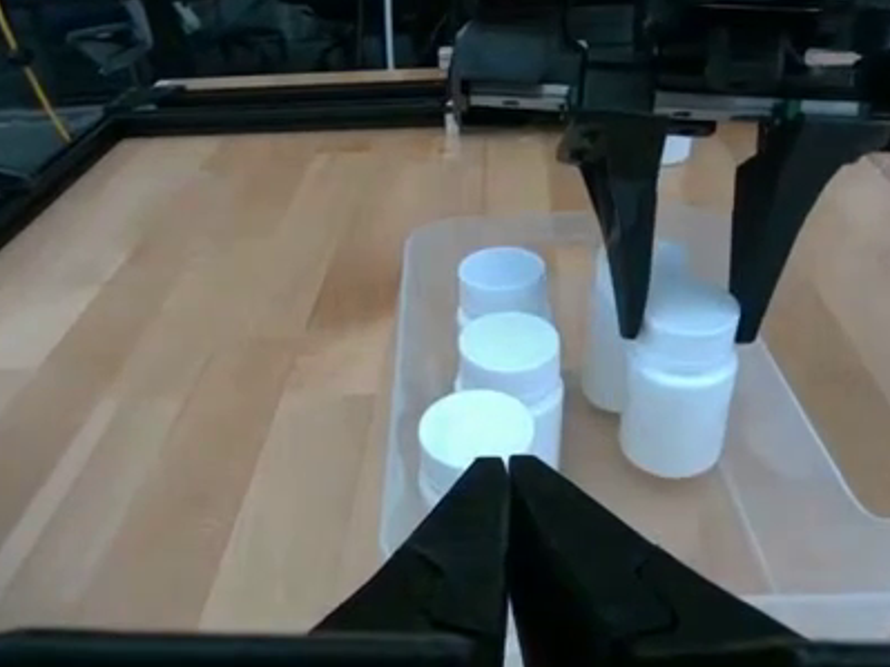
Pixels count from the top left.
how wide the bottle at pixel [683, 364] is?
3.7 centimetres
